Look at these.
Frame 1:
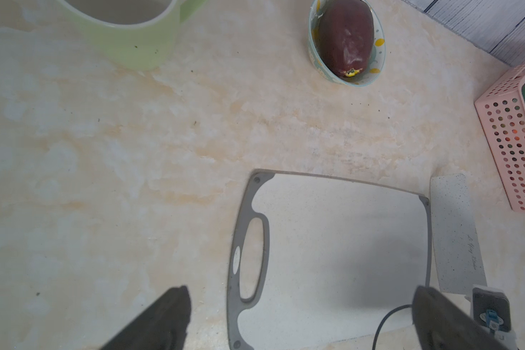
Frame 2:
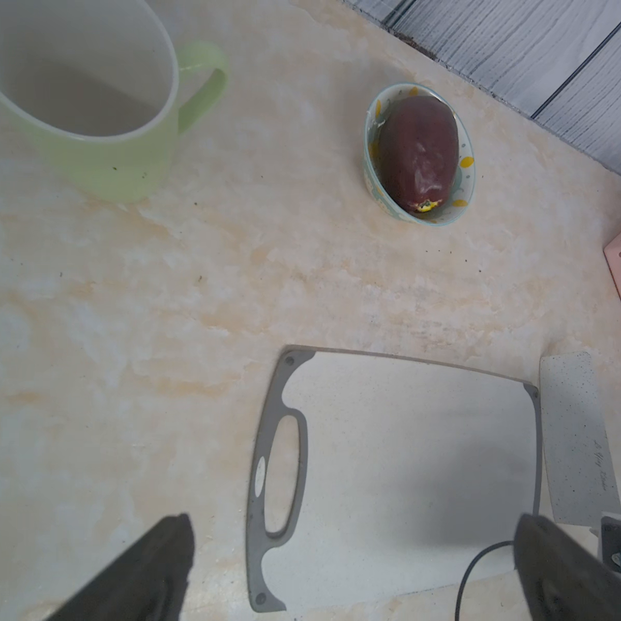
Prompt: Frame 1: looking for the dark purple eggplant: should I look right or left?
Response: right

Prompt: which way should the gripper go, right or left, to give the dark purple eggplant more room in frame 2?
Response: left

